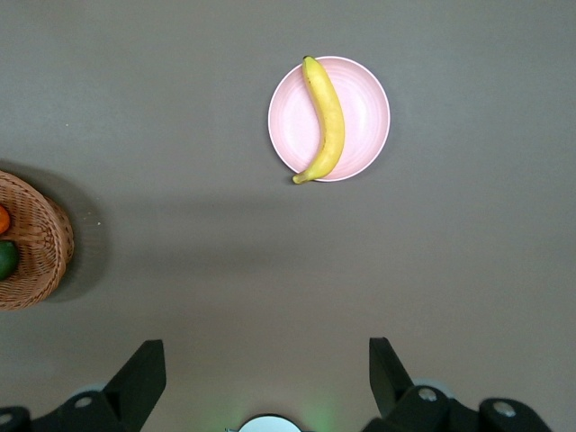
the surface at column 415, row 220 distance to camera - 0.615 m
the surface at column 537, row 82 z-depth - 0.563 m
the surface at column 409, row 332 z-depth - 0.657 m
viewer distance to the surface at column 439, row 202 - 0.607 m
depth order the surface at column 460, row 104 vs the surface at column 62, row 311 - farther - the surface at column 62, row 311
